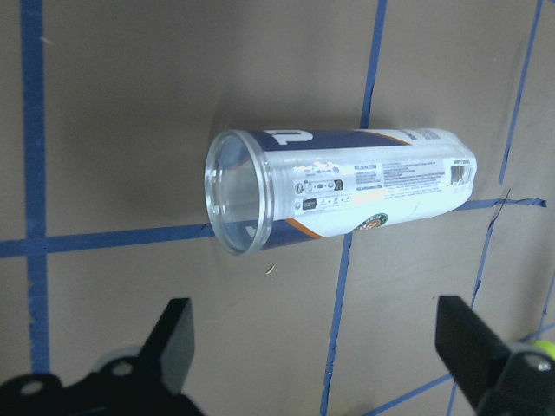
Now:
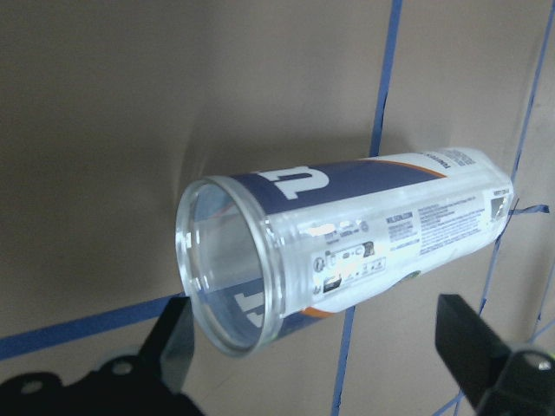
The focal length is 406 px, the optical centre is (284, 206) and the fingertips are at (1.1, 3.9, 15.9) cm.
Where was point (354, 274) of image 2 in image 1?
[327, 201]
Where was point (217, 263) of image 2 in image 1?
[233, 195]
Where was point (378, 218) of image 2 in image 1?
[347, 165]
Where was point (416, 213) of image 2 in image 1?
[380, 166]
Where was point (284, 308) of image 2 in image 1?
[272, 217]
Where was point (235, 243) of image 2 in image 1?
[247, 182]
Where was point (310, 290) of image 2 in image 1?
[292, 206]
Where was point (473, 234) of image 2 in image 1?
[434, 192]
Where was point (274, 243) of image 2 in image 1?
[268, 171]
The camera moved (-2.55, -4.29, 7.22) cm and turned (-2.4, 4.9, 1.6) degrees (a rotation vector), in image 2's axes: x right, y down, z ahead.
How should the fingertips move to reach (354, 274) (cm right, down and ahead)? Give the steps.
Match in image 1: (327, 201)
Lens distortion: small
Without the rotation = (327, 201) rotated by (2.4, -4.9, -1.6) degrees = (292, 183)
Shift in y = 183 - 274 = -91 px
Pixels from centre = 183 - 206 = -23 px
Depth = (focal length * move down - pixels from centre * move ahead) / shift = (406 * (-4.29) - (-23) * 7.22) / (-91) = (-1741.74 - (-166.06)) / (-91) = -1575.68 / (-91) = 17.3 cm
Right of the camera = (x - centre x) * depth / focal length = (354 - 284) * 17.3 / 406 = 3.0 cm
Down from the camera = (y - centre y) * depth / focal length = (274 - 206) * 17.3 / 406 = 2.9 cm
Offset = (right, down, depth) - fingertips = (3.0, 2.9, 17.3) - (1.1, 3.9, 15.9) = (1.9, -1.0, 1.4) cm
Between the fingers? no
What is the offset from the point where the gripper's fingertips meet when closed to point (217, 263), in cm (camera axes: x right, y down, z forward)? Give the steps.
Match in image 1: (233, 195)
Lens distortion: small
Without the rotation = (233, 195) rotated by (2.4, -4.9, -1.6) degrees = (197, 180)
Shift in y = 180 - 263 = -83 px
Pixels from centre = 180 - 206 = -26 px
Depth = (focal length * move down - pixels from centre * move ahead) / shift = (406 * (-4.29) - (-26) * 7.22) / (-83) = (-1741.74 - (-187.72)) / (-83) = -1554.02 / (-83) = 18.7 cm
Right of the camera = (x - centre x) * depth / focal length = (217 - 284) * 18.7 / 406 = -3.1 cm
Down from the camera = (y - centre y) * depth / focal length = (263 - 206) * 18.7 / 406 = 2.6 cm
Offset = (right, down, depth) - fingertips = (-3.1, 2.6, 18.7) - (1.1, 3.9, 15.9) = (-4.2, -1.3, 2.8) cm
Between the fingers? no
